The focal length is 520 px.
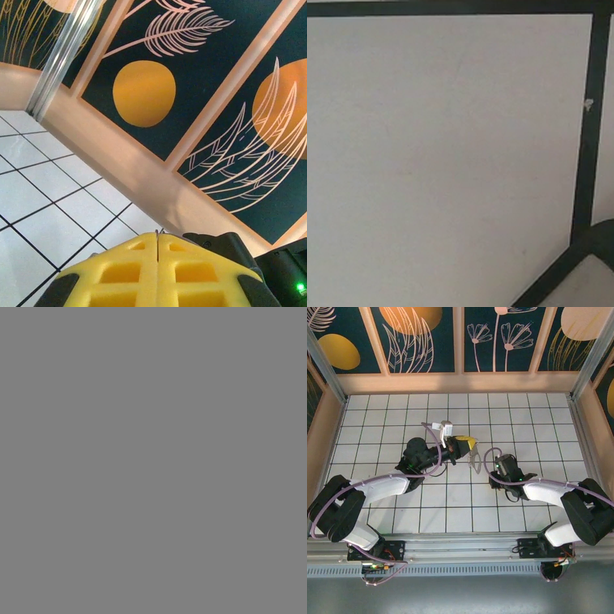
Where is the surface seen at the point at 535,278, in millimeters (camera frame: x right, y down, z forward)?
(15, 26, 104)

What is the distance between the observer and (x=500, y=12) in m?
0.119

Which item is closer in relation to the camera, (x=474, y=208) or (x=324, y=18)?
(x=474, y=208)

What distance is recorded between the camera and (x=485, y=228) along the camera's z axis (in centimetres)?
10.9

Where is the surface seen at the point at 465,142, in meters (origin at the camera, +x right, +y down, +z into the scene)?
(0.001, -0.002, 0.115)

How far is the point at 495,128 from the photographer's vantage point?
0.114m

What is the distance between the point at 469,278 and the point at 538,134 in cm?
3.4

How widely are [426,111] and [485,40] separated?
2.1cm

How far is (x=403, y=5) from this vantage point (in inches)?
5.06

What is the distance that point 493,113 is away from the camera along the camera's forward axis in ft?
0.376

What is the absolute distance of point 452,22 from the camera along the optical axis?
0.403ft

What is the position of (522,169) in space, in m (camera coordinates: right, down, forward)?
(0.013, 0.003, 0.110)

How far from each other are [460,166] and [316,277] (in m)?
0.043

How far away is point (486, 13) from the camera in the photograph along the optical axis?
4.75 inches

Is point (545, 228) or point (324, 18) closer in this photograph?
point (545, 228)

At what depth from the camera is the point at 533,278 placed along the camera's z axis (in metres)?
0.104

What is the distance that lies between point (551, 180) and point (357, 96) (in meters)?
0.052

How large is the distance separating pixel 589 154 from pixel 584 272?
24 millimetres

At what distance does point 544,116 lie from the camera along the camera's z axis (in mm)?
111

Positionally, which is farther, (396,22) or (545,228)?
(396,22)
